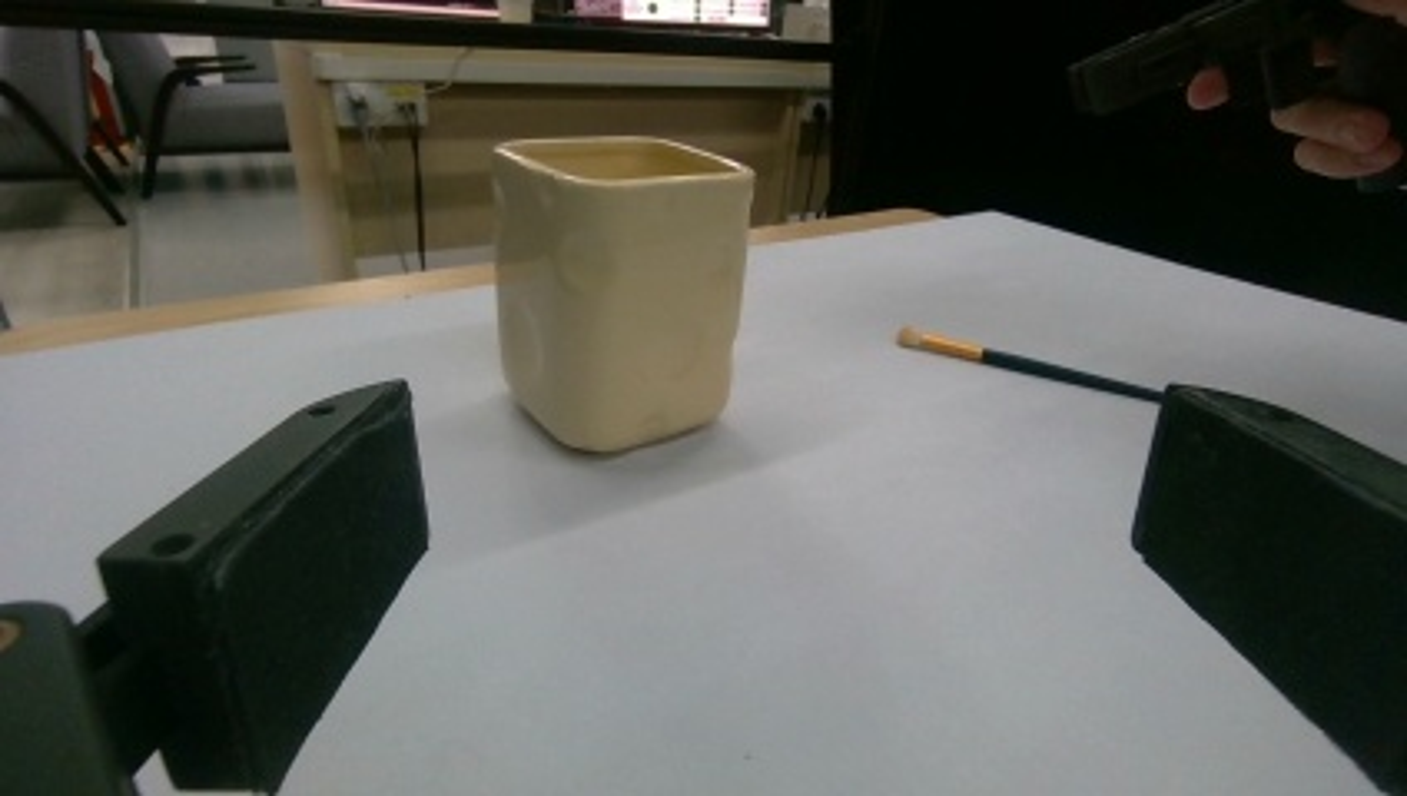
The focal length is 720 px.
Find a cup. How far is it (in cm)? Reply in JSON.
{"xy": [622, 207], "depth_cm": 24.1}
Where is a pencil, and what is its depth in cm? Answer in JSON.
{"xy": [924, 339], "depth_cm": 41.7}
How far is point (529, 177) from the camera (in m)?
0.25
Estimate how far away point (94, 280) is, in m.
2.22
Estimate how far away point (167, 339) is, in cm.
36.0
